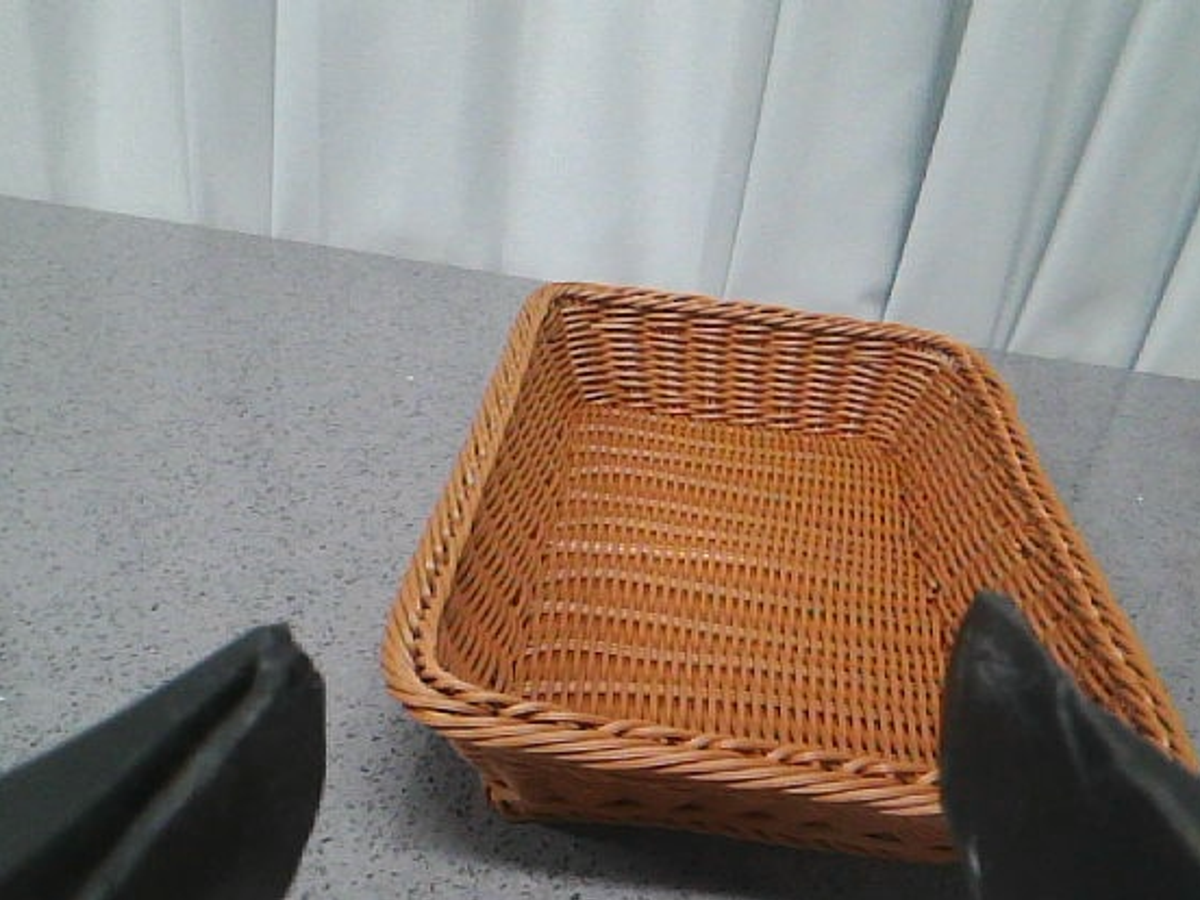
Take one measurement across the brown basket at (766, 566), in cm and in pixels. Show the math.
Actual span ≈ 24.4 cm
Edges: (423, 537), (1123, 611)
Apparent span = √((1123 - 423)² + (611 - 537)²) = 704 px
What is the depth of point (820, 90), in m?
0.68
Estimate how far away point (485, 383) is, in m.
0.60
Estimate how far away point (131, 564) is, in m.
0.42
